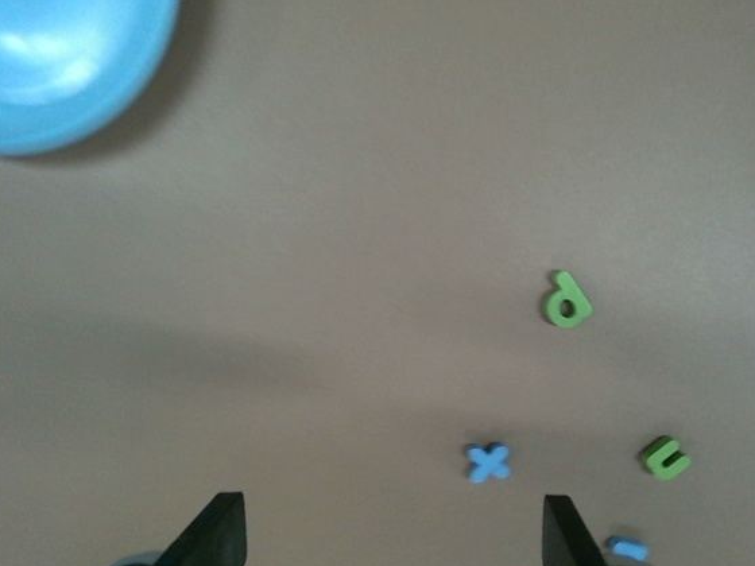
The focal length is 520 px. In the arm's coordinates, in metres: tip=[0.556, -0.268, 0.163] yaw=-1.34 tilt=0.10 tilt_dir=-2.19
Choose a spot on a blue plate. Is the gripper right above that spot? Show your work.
Blue plate: pixel (73, 59)
Where the gripper would land: (392, 386)
Error right in the picture ≈ -0.163 m
Error up in the picture ≈ 0.186 m
Picture right, in the arm's axes = (cos(yaw), sin(yaw)) = (cos(-1.34), sin(-1.34)) = (0.229, -0.973)
Picture up, in the arm's axes = (-sin(yaw), cos(yaw)) = (0.973, 0.229)
Move = error right × picture right + error up × picture up = -0.163 × (0.229, -0.973) + 0.186 × (0.973, 0.229) = (0.144, 0.201) m
Target = tip + move = (0.556, -0.268) + (0.144, 0.201) = (0.700, -0.067) m
Length of the move = √(0.144² + 0.201²) = 0.247 m
Lined up (within 0.02 m)? 0.247 ≥ 0.02, so no
